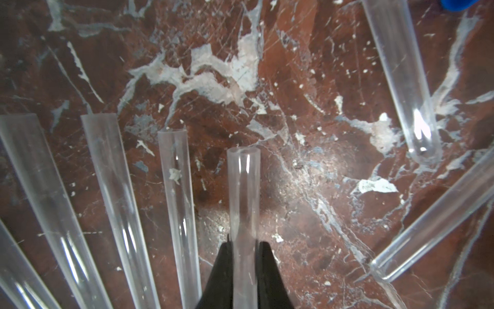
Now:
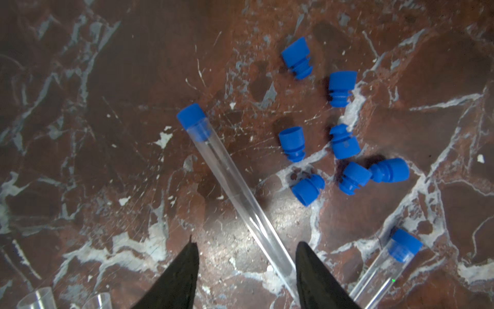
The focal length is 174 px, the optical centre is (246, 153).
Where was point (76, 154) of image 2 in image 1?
out of view
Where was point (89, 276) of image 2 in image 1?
[161, 105]
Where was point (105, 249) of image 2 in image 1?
[181, 67]
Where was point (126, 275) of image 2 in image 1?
[205, 107]
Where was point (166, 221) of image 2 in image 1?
[262, 31]
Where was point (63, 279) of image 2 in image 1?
[129, 106]
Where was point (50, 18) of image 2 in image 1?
out of view
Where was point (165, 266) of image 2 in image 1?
[254, 100]
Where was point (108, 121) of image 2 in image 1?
out of view
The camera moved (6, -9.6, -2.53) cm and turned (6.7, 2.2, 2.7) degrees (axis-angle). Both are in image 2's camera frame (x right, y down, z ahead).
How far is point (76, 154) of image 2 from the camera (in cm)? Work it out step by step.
Match in image 1: out of view, so can't triangulate
Depth by eye ≈ 11.6 cm
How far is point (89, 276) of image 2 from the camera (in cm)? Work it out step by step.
Match in image 1: (161, 105)
Lens distortion: small, but non-square pixels can throw off triangulation
Depth by eye ≈ 12.6 cm
